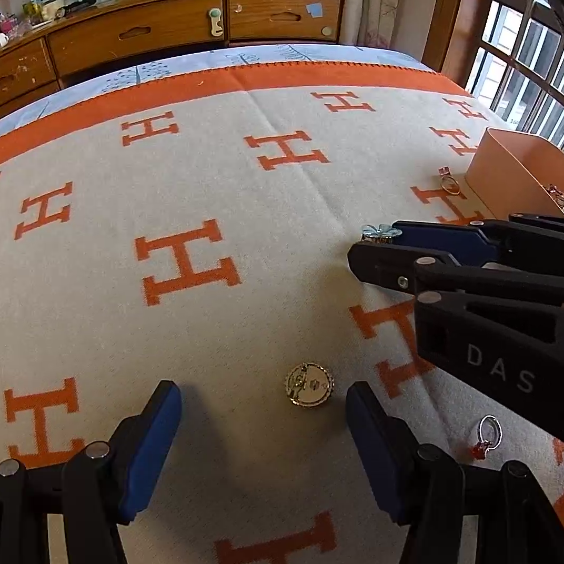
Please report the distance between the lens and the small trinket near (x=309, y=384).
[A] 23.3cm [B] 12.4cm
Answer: B
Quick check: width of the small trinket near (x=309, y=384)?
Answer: 1.9cm
